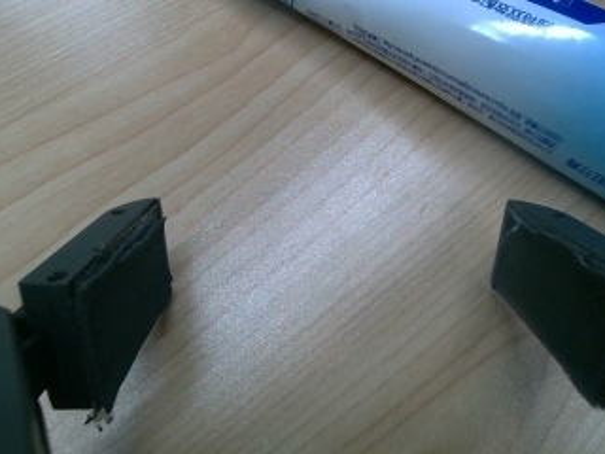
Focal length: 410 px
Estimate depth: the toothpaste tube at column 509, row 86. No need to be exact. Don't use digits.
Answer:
Four inches
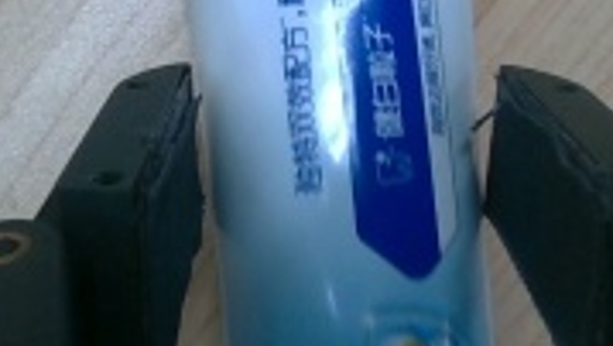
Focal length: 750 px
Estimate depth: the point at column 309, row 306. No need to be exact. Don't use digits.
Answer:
Four inches
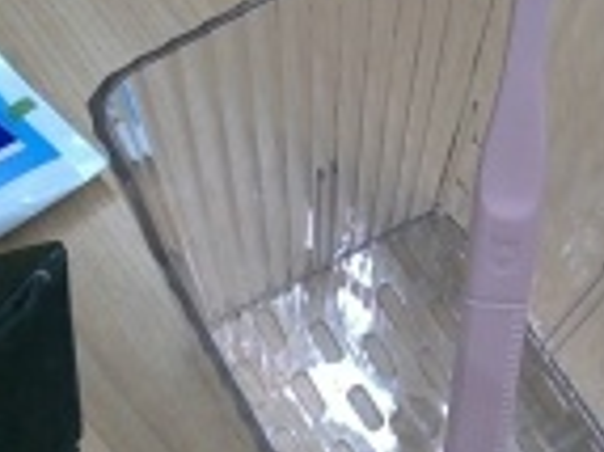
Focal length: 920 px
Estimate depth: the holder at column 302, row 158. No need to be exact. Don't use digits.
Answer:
Eight inches
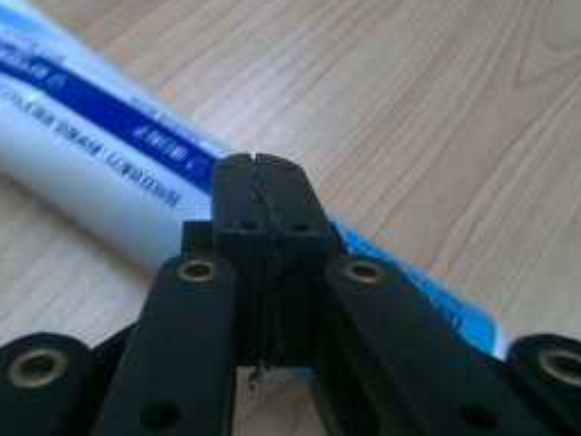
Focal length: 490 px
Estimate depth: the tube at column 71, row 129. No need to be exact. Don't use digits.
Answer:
Five inches
